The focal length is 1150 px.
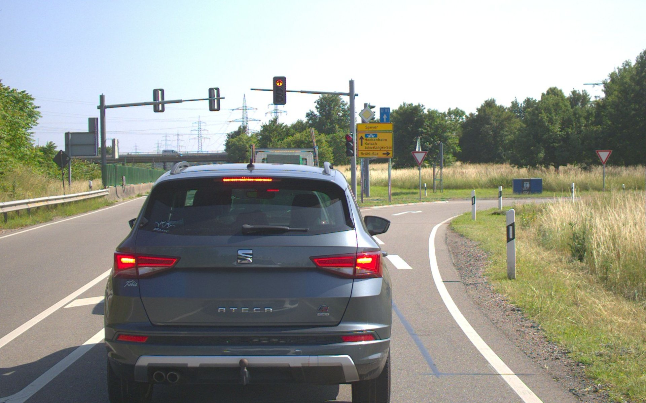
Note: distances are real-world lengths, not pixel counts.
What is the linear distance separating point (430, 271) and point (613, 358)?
9.20 meters

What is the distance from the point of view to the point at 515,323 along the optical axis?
41.2ft

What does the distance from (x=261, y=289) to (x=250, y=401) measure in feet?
4.13

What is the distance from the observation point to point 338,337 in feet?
21.9

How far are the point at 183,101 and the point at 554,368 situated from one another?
5974cm

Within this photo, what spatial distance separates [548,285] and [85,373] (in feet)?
28.1

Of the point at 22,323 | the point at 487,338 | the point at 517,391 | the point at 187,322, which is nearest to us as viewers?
the point at 187,322

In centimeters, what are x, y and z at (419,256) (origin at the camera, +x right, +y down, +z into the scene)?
(187, 112, 2182)

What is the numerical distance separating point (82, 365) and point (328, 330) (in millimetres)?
3355

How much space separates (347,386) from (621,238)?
12.8 m

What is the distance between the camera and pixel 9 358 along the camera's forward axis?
381 inches

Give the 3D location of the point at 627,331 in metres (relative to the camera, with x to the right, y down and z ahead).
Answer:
(3.03, 1.32, 11.39)

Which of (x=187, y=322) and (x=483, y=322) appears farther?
(x=483, y=322)

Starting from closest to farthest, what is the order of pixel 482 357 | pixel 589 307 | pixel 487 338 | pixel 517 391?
pixel 517 391, pixel 482 357, pixel 487 338, pixel 589 307

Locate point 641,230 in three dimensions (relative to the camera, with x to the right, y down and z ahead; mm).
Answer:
(4627, 473, 16645)

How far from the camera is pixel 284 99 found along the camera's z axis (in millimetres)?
57195

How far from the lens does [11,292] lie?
14.9 metres

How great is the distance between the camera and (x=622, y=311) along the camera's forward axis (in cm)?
1329

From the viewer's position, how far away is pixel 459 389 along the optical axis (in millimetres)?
8385

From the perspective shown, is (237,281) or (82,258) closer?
(237,281)

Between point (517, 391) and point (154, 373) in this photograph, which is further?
point (517, 391)

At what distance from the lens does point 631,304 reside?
14.6 meters

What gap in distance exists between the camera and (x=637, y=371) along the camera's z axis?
8.99 meters
